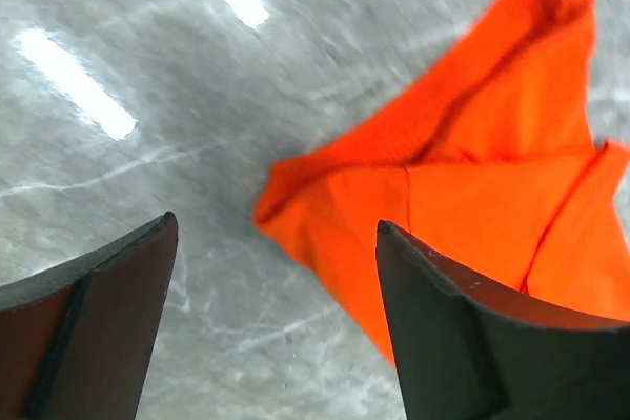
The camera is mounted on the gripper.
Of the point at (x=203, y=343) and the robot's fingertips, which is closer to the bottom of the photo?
The point at (x=203, y=343).
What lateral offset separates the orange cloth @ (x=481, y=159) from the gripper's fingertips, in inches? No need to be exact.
Right: 4 in.
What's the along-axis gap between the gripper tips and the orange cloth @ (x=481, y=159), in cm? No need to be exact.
7 cm.
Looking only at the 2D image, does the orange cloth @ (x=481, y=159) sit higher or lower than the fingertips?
Higher.
